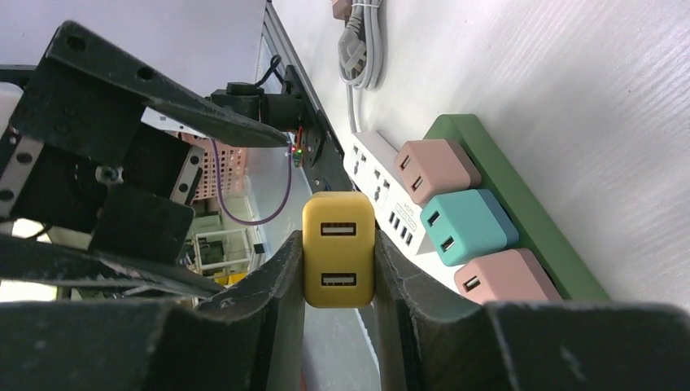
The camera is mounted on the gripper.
Suppose the image is mirrored across its vertical midline. Is the teal plug then right or left of centre? left
Is the teal plug in the direction the gripper goes when it moves left in the camera image? no
